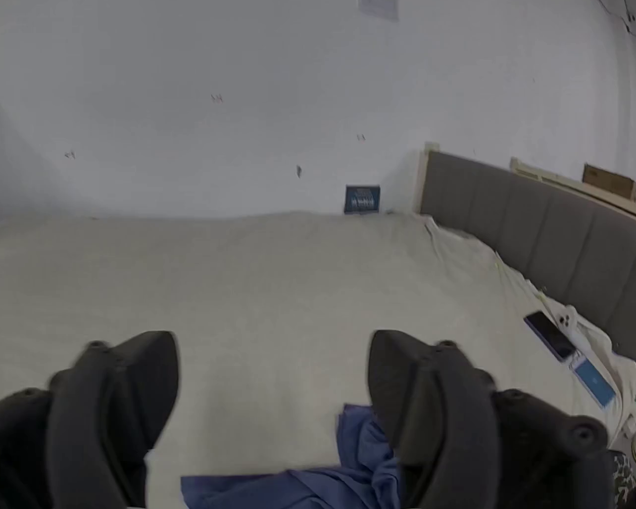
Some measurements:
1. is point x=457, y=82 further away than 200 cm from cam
no
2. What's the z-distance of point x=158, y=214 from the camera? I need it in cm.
101.5 cm
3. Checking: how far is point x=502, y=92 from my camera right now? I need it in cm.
126.4 cm
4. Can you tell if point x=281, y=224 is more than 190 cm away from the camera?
no
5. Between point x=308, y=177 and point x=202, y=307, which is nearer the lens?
point x=202, y=307
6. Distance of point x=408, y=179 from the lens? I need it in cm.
130.9 cm
